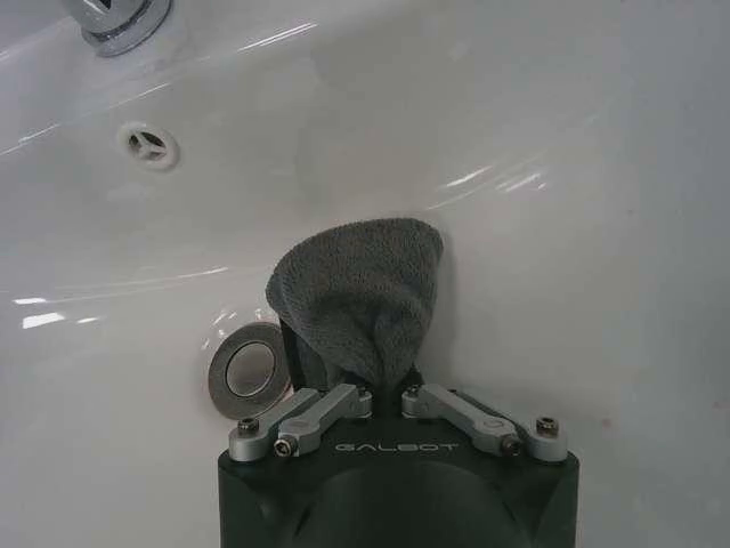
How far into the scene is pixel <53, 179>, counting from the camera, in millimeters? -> Its depth is about 240 millimeters.
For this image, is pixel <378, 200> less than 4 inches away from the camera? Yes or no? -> no
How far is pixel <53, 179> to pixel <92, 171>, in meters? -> Looks like 0.03 meters.
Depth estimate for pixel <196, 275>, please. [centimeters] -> 27 centimeters.
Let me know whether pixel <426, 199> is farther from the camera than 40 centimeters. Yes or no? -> no
